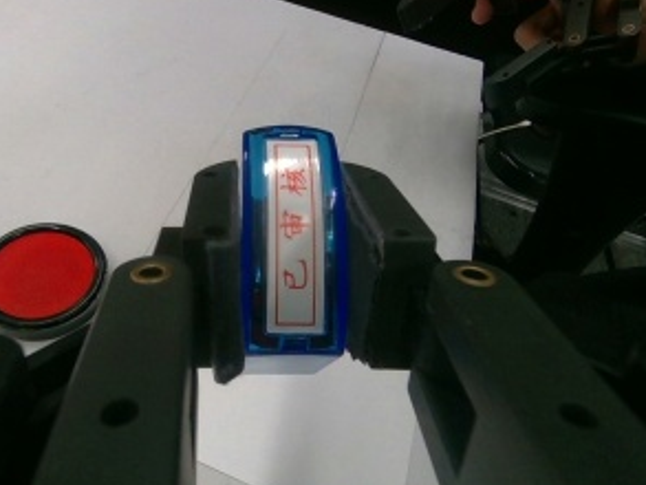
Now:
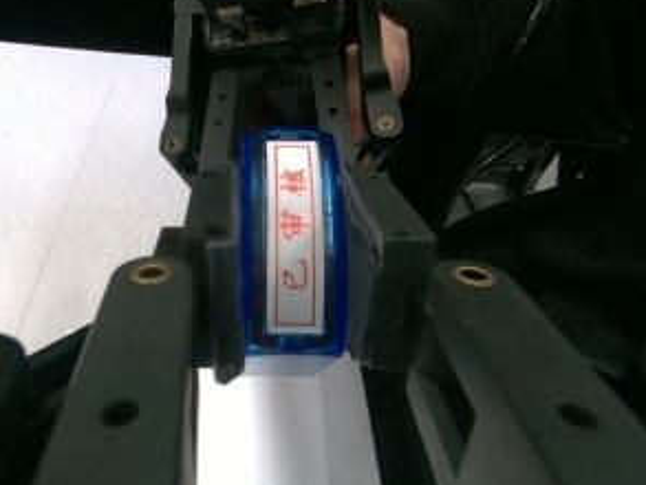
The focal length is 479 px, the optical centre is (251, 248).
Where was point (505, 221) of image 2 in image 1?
out of view
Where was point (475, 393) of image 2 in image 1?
on the gripper
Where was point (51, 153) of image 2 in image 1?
[212, 87]
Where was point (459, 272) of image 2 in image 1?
on the gripper
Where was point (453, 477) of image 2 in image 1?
on the gripper
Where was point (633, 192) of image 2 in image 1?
out of view
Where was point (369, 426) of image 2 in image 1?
hidden
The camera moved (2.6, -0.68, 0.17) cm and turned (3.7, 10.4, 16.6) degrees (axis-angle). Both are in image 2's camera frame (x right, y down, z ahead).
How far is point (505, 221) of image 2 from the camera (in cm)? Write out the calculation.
In image 1: out of view, so can't triangulate
Depth ≈ 36.9 cm
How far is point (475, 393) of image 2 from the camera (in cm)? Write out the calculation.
In image 1: it moves with the camera, so can't triangulate
Depth ≈ 6.3 cm
